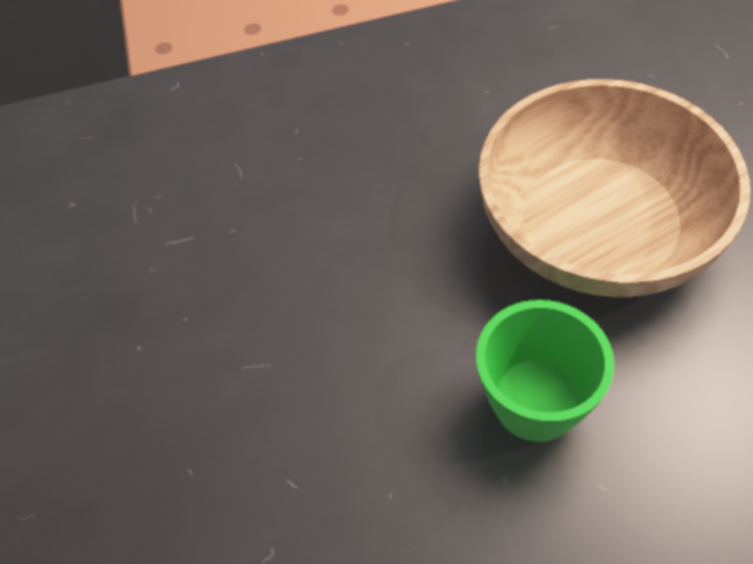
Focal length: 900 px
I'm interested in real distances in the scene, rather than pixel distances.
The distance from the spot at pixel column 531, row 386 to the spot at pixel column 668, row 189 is 5 in.
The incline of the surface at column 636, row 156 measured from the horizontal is 40°.
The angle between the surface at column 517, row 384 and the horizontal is 0°.
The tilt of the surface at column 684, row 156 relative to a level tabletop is 55°.
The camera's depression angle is 57°.
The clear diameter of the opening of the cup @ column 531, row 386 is 2 in.
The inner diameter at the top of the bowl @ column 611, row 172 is 5 in.
